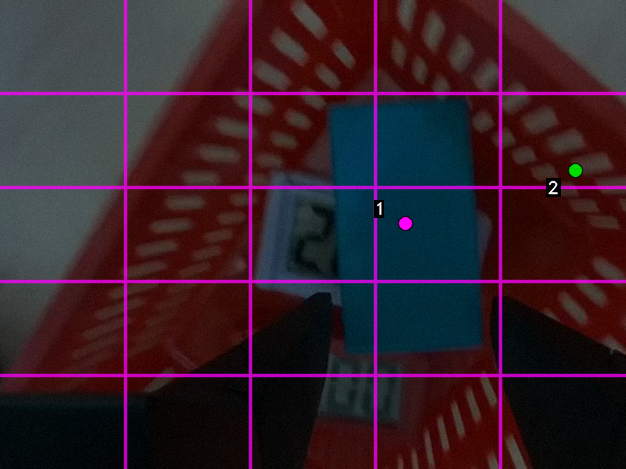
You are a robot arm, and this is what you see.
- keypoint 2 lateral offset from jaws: 36 mm to the right
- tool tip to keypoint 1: 24 mm
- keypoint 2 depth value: 94 mm
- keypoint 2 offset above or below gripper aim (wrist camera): 38 mm up
